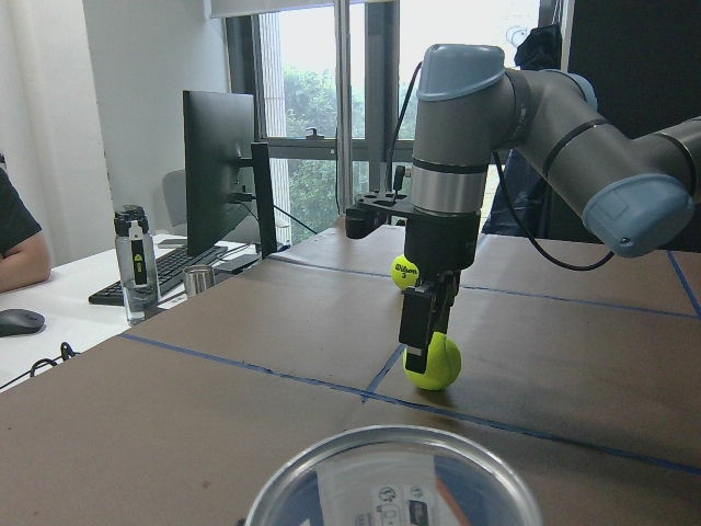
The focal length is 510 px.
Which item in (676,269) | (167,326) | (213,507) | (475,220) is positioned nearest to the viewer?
(213,507)

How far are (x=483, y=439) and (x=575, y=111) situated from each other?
330mm

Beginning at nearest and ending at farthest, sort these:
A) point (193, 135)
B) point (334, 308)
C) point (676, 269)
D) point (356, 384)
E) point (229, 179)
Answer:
point (356, 384)
point (334, 308)
point (193, 135)
point (676, 269)
point (229, 179)

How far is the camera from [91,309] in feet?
3.624

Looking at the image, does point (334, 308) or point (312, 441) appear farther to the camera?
point (334, 308)

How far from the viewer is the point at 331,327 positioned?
2.557 ft

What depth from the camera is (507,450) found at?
498 mm

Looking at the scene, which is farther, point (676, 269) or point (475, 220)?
point (676, 269)

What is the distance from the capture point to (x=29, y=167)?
224.8cm

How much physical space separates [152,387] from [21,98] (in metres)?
2.157

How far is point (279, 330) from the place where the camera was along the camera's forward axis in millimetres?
768

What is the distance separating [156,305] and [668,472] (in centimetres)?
87.5

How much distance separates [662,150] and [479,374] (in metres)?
0.328

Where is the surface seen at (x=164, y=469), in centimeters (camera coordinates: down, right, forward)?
(19.2, -17.5, 47.8)

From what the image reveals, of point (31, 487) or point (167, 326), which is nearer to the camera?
point (31, 487)

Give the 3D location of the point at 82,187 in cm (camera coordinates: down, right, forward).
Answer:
(-34.3, -118.8, 225.4)

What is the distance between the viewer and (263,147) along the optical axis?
1206 mm

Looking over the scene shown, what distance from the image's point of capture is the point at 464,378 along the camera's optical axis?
631 millimetres

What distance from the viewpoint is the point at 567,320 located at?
79.4 cm

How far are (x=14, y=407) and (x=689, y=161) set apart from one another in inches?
29.20

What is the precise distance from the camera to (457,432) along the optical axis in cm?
52.6

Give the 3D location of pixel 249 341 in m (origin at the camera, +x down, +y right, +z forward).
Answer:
(0.110, -0.147, 0.736)
